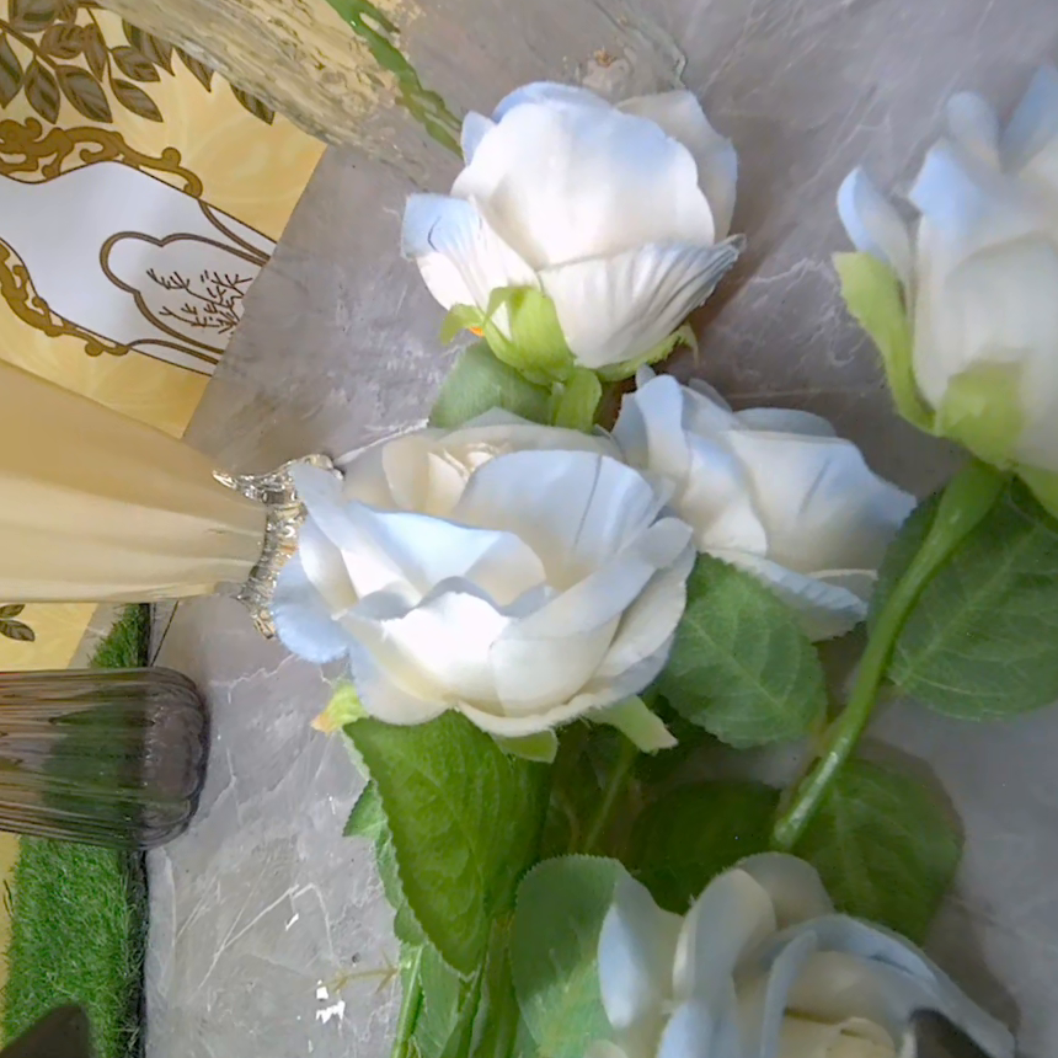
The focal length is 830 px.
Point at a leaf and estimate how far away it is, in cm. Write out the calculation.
Pixel: (743, 669)
Edges: (725, 743), (772, 594)
Size in the image = sqrt((772 - 725)^2 + (743 - 594)^2) = 156 px
True size ≈ 3.5 cm
Distance from the camera = focal length * true size / size in the image = 830 * 3.5 / 156 = 18.6 cm
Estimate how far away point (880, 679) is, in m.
0.167
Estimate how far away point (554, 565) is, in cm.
15.6
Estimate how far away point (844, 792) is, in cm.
17.7
